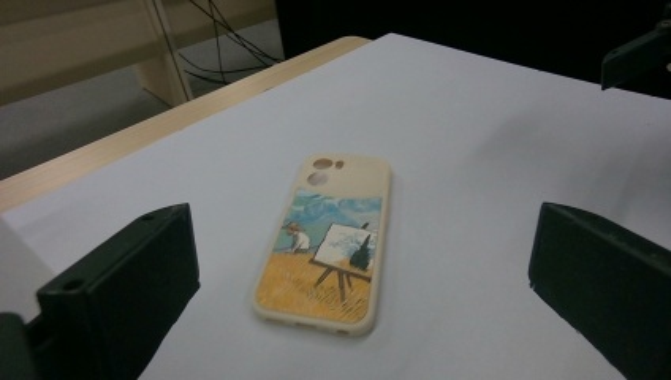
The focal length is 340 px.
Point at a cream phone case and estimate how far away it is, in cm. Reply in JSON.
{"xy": [317, 285], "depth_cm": 23.0}
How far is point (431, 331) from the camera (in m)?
0.219
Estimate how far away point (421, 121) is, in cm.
40.7
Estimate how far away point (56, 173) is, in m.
0.387
